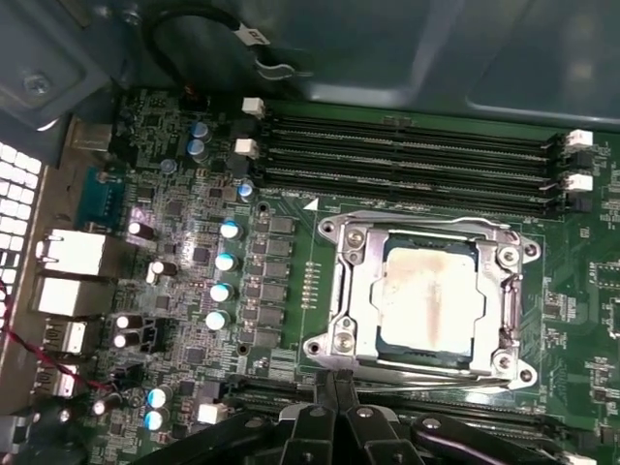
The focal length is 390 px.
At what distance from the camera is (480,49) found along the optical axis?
5.75 inches

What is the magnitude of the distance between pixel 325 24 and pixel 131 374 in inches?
6.54

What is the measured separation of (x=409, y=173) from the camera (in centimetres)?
18.4

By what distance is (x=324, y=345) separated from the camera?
17.3 centimetres

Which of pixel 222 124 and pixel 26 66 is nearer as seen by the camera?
pixel 26 66

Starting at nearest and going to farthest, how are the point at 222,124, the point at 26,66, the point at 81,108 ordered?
the point at 26,66, the point at 81,108, the point at 222,124

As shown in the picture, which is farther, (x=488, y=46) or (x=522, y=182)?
(x=522, y=182)

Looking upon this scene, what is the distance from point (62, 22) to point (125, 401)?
0.15 m

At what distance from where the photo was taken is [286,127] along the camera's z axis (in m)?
0.19

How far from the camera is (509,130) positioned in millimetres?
186

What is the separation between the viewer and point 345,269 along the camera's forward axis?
0.18 meters

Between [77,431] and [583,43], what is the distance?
0.26 m

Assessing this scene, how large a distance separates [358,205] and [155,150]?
10.6 cm

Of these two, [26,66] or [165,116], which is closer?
[26,66]

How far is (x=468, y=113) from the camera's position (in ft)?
0.62

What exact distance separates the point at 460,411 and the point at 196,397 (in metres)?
0.12

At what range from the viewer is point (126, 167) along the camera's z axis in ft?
0.62

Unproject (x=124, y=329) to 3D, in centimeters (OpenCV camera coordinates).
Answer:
(-8.3, 4.2, 17.2)

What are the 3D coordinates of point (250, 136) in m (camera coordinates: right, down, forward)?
(-0.027, -0.047, 0.178)

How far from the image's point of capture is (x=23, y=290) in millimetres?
150

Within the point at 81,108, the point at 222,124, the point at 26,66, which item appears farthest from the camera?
the point at 222,124

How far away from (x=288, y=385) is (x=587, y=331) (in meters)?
0.14

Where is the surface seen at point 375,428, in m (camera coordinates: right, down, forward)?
(0.017, 0.050, 0.100)
